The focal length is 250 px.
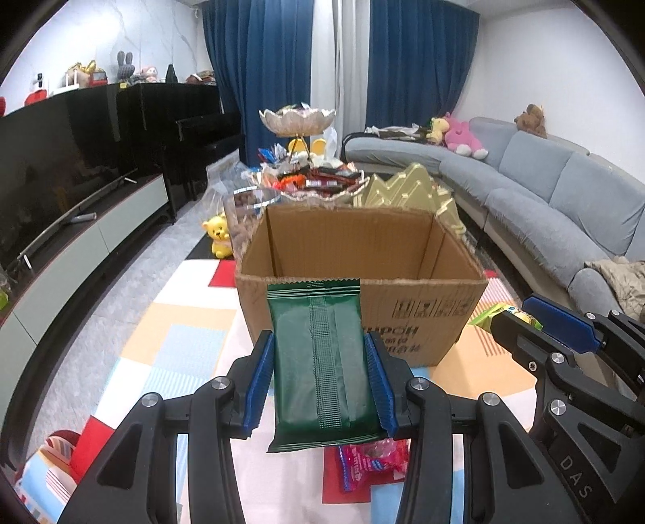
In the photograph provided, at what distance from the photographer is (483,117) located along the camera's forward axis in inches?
73.73

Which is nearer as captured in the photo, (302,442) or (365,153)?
(302,442)

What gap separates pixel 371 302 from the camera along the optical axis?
0.664ft

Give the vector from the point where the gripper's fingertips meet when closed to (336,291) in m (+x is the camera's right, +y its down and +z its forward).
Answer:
(0.010, -0.025, 0.006)

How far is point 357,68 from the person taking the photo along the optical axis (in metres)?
1.850

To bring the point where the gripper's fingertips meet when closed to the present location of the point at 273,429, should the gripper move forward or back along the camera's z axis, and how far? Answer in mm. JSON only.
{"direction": "forward", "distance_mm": 95}

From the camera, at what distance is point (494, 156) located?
62.61 inches

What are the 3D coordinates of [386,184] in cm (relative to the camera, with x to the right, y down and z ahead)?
(11.7, -15.5, 40.3)

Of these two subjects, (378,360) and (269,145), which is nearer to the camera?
(378,360)

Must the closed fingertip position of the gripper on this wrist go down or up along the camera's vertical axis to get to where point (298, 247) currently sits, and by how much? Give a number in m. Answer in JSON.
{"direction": "up", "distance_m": 0.071}

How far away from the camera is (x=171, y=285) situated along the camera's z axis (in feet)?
1.344

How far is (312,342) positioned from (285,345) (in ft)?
0.042

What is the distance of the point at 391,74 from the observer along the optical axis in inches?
73.12

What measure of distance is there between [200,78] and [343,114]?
5.044ft

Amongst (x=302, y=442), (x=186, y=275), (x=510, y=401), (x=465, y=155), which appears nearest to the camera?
(x=302, y=442)

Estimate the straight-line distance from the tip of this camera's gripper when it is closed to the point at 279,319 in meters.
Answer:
0.024

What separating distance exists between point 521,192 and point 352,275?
1.420 metres

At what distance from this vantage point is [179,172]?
5.339ft

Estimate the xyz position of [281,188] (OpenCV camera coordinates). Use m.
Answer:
(-0.081, -0.182, 0.503)

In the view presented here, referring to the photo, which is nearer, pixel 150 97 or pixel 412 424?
pixel 412 424

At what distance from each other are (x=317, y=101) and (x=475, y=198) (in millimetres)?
1761

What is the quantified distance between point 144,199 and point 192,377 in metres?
1.400

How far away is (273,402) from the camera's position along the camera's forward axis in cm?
25.1

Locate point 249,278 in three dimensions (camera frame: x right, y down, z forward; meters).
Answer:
(-0.056, 0.004, 0.193)

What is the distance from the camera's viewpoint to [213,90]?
190.9 centimetres

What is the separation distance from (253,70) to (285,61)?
13.14 inches

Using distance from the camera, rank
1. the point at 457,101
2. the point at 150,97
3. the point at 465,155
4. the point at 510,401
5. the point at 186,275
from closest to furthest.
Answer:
1. the point at 510,401
2. the point at 186,275
3. the point at 150,97
4. the point at 465,155
5. the point at 457,101
